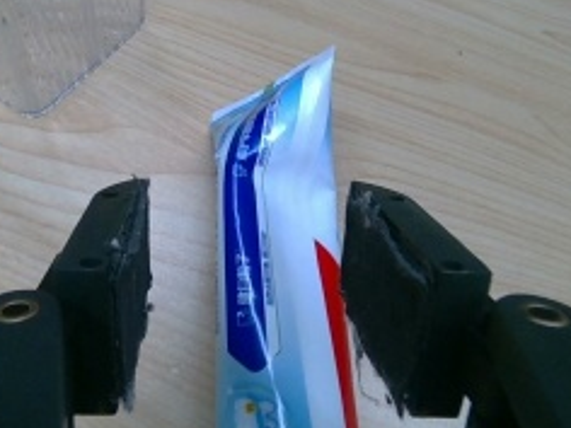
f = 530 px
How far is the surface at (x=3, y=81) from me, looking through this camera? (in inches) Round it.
~7 inches

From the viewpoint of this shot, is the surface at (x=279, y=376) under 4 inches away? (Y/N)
N

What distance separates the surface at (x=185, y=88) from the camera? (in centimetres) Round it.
~23 centimetres

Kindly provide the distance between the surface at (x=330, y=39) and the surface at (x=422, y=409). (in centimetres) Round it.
~21 centimetres

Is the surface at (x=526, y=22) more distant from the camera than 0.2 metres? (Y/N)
Y

